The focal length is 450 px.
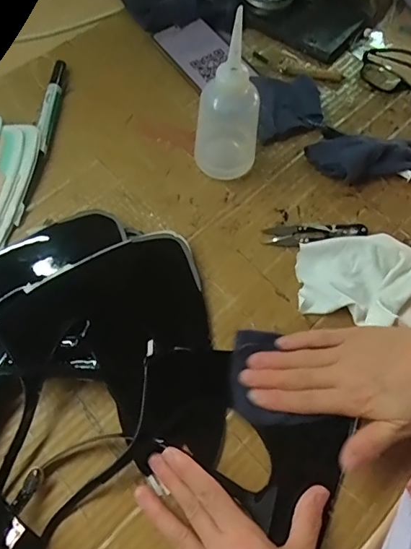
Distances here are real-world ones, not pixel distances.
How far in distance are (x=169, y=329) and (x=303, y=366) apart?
11.9cm

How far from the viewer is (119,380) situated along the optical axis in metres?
0.374

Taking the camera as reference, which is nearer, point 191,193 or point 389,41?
point 191,193

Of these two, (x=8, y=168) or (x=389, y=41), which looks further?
(x=389, y=41)

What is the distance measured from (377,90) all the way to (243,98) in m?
0.224

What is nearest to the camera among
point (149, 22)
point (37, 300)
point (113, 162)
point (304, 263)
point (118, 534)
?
point (118, 534)

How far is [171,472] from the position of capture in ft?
1.155

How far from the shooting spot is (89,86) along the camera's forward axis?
540 millimetres

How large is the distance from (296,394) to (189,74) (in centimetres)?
39.2

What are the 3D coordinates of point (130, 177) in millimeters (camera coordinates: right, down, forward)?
(-82, -106, 486)

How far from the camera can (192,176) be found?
0.492 metres

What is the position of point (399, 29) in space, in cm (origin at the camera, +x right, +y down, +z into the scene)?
(26.0, -32.8, 60.3)

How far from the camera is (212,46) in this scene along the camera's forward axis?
553 mm

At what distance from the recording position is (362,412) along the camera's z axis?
0.358m

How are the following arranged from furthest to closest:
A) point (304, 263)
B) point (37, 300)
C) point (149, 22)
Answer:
point (149, 22) → point (304, 263) → point (37, 300)

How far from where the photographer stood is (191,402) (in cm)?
38.2

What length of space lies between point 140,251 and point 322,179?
21.5 cm

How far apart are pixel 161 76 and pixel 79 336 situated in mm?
338

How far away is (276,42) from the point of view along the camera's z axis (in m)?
0.574

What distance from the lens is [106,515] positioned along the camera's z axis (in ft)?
1.157

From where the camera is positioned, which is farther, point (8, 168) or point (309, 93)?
point (309, 93)

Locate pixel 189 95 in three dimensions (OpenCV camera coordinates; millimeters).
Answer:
(-19, -214, 533)

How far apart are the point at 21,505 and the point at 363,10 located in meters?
0.671
